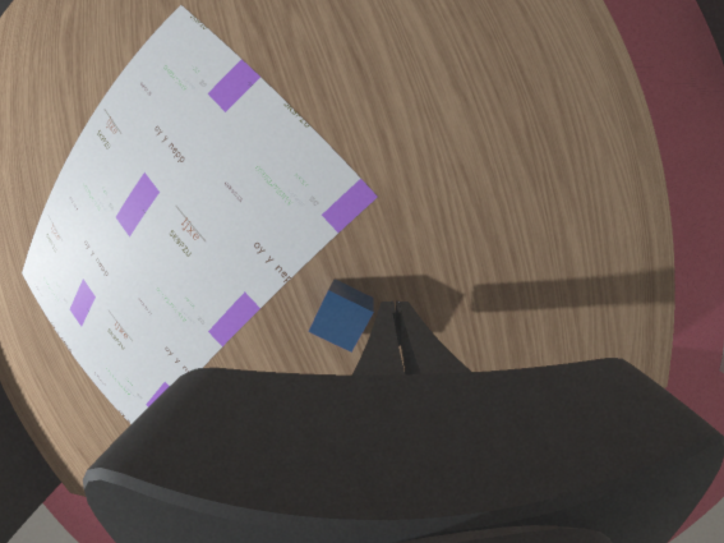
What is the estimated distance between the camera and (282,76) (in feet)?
0.552

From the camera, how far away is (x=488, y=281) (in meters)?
0.189

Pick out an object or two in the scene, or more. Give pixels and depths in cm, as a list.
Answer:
- block (342, 316): 16.9 cm

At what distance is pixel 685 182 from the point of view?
0.909 metres

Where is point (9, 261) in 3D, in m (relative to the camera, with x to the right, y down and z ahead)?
(-0.383, -0.013, 0.204)

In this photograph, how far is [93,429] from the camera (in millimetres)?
238

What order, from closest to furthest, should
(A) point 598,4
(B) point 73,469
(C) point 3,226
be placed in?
(A) point 598,4 < (C) point 3,226 < (B) point 73,469

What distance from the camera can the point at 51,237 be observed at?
195 millimetres

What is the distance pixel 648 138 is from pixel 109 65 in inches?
16.41

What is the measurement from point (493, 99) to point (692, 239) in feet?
5.495

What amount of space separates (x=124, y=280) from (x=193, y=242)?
7.4 centimetres

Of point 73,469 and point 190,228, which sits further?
point 73,469

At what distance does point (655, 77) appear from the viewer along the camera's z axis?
822mm

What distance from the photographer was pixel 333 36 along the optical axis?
16.2cm

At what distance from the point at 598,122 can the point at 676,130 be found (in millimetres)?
1516

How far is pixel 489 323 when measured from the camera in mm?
195

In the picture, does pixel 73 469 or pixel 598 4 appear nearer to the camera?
pixel 598 4

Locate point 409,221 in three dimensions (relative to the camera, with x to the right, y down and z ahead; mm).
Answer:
(27, -29, 184)
